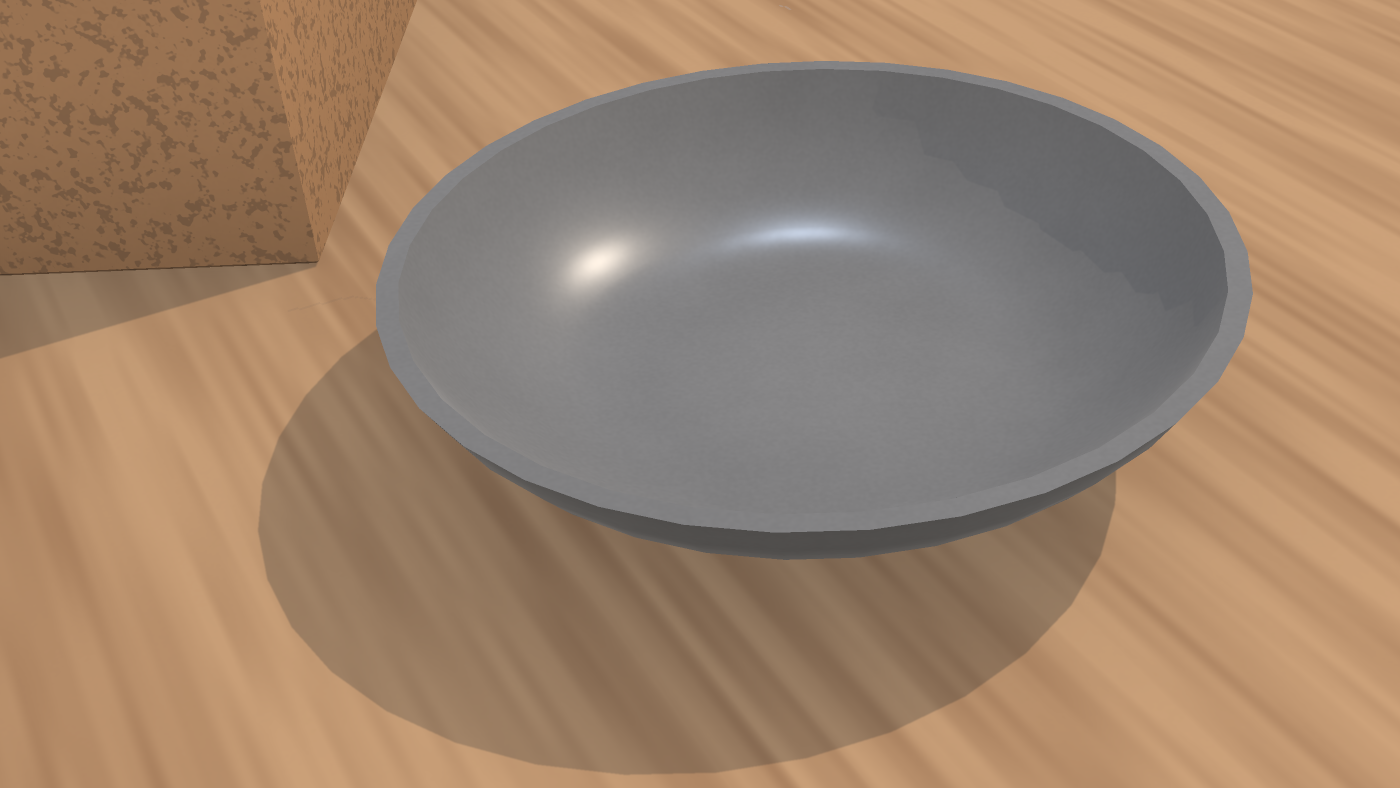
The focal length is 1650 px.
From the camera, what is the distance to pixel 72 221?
27.1cm

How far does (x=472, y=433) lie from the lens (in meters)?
0.194

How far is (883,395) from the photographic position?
23.1 centimetres

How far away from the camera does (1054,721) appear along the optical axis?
0.612 feet

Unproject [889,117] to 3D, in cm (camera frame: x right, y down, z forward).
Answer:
(3.0, -4.4, 26.5)

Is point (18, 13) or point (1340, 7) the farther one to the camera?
point (1340, 7)

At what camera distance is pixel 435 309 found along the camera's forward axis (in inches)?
8.96

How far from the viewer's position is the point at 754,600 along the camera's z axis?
8.07 inches

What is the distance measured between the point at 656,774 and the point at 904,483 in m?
0.054

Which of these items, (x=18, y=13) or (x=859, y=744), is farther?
(x=18, y=13)

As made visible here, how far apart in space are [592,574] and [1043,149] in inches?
3.91

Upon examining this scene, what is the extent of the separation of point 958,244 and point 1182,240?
3.9 centimetres

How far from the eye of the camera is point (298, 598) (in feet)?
0.689

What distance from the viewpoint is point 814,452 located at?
0.727 ft

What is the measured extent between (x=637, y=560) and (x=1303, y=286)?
0.115 meters

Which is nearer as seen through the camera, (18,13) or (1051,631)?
(1051,631)

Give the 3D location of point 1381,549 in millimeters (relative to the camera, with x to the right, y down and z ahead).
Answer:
(85, 19, 206)

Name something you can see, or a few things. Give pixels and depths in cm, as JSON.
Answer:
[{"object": "bowl", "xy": [813, 305], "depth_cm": 25.0}]
